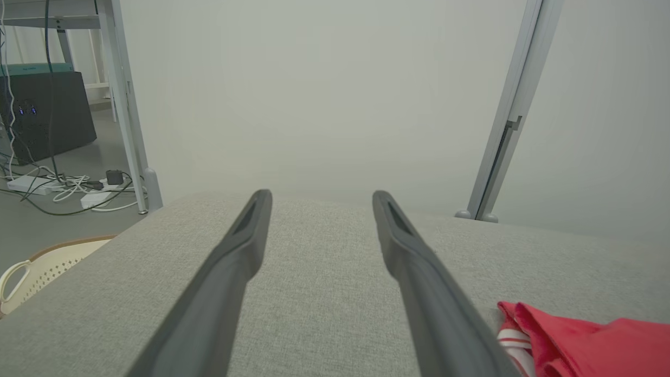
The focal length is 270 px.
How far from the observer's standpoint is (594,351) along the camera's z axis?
0.189m

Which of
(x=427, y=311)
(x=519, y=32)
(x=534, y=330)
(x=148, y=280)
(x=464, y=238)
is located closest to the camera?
(x=427, y=311)

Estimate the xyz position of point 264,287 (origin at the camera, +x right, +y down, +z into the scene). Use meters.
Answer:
(-0.074, 0.103, 0.279)

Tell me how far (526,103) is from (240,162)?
780 millimetres

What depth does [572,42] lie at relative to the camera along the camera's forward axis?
0.549 metres

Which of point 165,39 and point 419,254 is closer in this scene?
point 419,254

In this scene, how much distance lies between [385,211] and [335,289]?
21.5 cm

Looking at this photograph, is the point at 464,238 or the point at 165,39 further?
the point at 165,39

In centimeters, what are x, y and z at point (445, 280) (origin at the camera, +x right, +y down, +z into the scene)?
(2.8, 2.3, 6.9)

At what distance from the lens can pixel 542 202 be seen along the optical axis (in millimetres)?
707

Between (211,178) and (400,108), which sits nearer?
(400,108)

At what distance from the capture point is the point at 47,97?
1254 mm

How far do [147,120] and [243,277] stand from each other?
0.967 metres

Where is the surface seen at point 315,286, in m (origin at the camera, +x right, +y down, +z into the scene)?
(-0.020, 0.103, 0.285)

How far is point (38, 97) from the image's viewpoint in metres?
1.215

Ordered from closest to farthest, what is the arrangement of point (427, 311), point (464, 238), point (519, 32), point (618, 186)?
point (427, 311) → point (464, 238) → point (519, 32) → point (618, 186)

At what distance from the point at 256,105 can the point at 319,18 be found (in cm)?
27.9

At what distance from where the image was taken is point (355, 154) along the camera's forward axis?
742mm

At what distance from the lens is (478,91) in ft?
2.050

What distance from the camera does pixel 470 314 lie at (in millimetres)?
62

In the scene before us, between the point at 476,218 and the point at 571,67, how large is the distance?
425mm

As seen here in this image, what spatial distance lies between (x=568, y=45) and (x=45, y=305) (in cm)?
95.6

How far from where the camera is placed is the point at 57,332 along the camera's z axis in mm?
220
